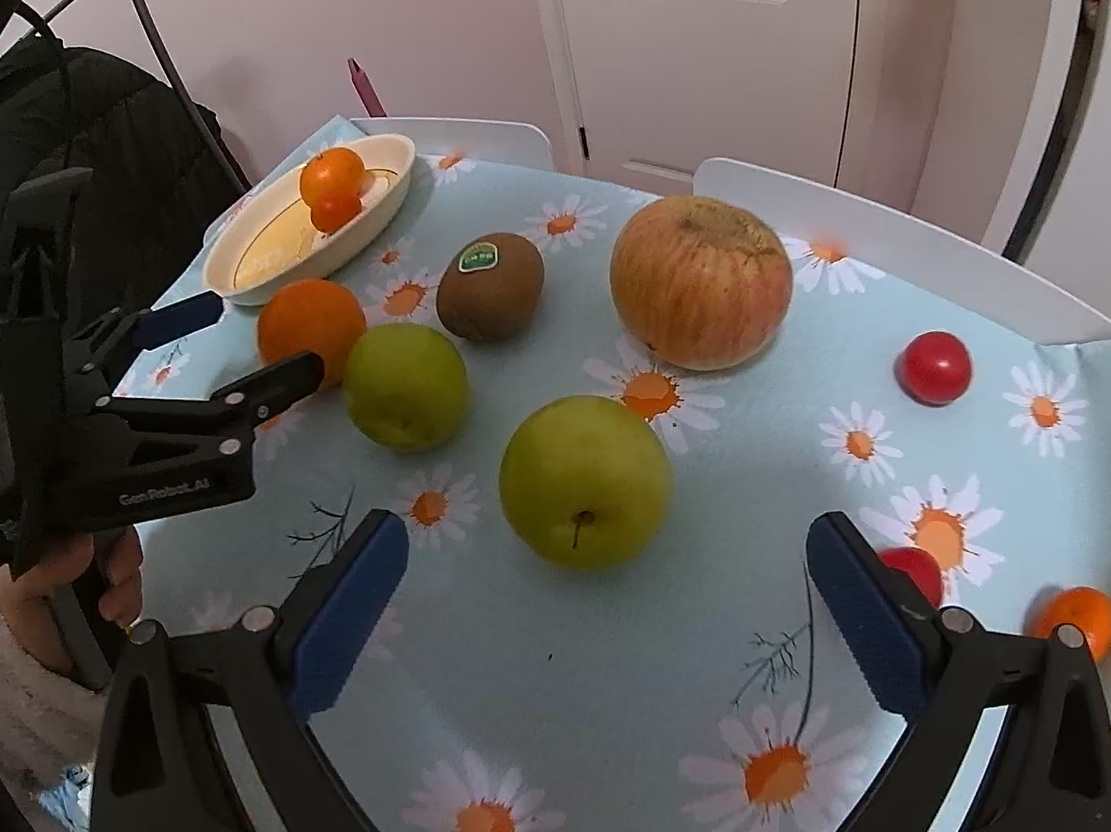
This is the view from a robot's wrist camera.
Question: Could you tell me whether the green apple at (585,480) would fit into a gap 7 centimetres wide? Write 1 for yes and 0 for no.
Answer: 1

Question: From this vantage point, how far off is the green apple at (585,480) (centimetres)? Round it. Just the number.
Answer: 13

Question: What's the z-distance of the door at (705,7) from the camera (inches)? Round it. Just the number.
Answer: 32

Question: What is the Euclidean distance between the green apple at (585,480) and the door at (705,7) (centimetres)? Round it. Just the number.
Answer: 114

